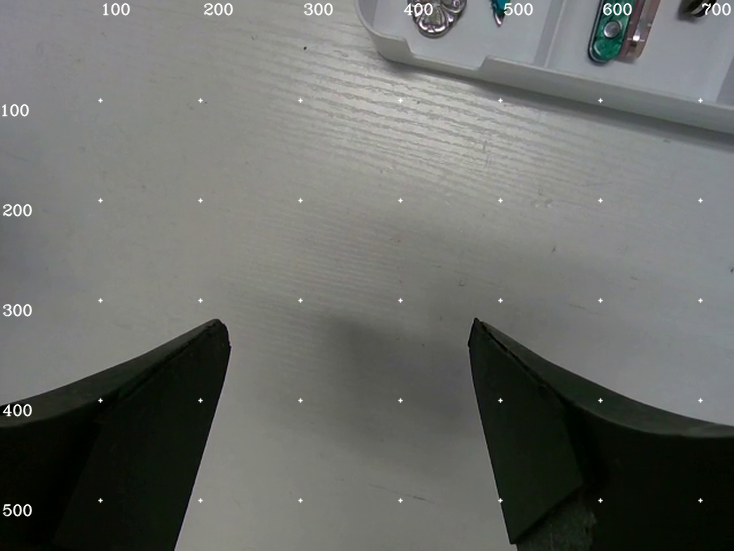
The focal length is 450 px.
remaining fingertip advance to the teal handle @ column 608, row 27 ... 12 centimetres
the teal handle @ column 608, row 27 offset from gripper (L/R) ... right: 11 centimetres
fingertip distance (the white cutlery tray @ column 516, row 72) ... 13 centimetres
